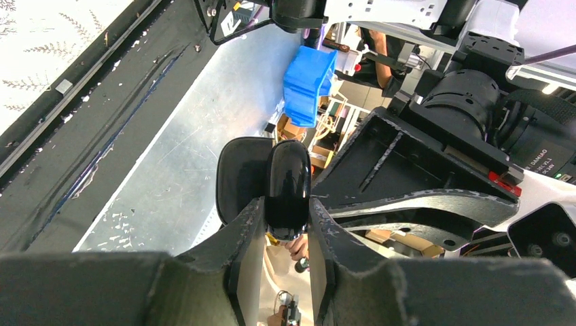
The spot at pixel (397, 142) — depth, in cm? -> 18.2 centimetres
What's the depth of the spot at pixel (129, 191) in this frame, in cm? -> 40.7 centimetres
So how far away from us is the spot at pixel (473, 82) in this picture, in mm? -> 238 millimetres
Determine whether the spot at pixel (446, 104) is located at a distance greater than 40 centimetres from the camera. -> no
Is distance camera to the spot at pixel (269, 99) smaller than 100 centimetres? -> yes
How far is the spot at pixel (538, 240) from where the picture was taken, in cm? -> 17.8 centimetres
